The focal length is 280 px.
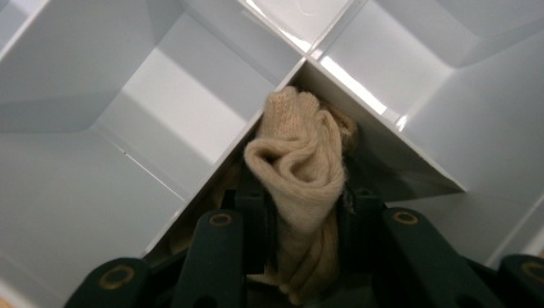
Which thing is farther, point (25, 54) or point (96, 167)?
point (96, 167)

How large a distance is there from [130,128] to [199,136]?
1.28 inches

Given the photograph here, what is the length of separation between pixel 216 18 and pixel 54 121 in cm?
7.5

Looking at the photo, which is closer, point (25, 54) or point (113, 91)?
point (25, 54)

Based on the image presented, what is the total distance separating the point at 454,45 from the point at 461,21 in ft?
0.035

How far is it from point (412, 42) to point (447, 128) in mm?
44

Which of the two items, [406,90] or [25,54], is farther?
[406,90]

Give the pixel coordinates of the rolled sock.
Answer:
(302, 167)

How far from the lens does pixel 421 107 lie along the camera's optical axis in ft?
0.429

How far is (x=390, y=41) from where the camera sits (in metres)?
0.130

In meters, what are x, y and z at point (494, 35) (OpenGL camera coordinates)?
(0.098, 0.052, -0.121)

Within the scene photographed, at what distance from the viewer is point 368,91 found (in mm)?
130

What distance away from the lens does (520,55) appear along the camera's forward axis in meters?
0.104

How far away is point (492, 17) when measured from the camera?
11.6 centimetres

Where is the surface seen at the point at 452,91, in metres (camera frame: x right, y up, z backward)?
(0.082, 0.028, -0.125)

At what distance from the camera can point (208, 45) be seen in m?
0.127

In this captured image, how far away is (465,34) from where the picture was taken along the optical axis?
5.04 inches

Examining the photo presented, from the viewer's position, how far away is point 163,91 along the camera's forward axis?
5.05 inches
